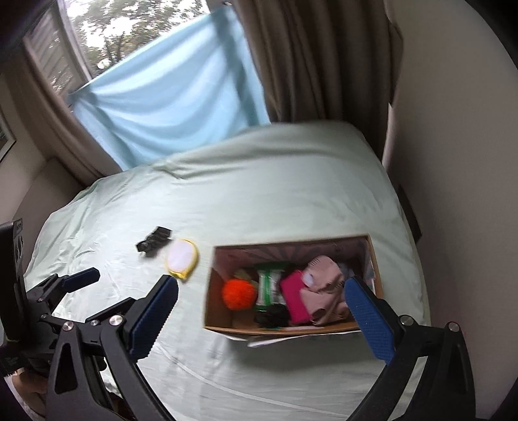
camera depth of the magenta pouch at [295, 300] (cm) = 34.4
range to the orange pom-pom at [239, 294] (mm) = 374
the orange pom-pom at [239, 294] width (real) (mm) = 72
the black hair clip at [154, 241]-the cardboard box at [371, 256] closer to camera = cardboard box
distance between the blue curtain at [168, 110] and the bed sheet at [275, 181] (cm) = 80.4
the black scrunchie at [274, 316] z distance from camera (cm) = 34.2
